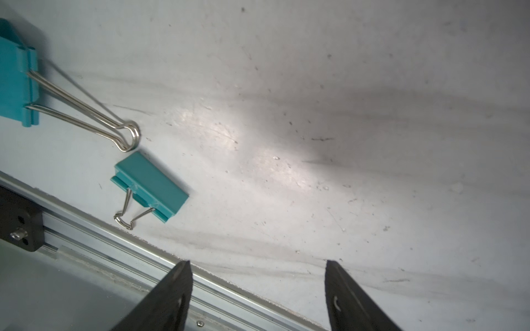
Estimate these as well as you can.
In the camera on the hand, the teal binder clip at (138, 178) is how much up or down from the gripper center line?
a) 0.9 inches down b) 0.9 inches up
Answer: b
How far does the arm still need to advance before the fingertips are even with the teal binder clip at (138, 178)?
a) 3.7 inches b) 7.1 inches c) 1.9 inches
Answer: c
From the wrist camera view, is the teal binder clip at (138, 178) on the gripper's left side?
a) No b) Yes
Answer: b
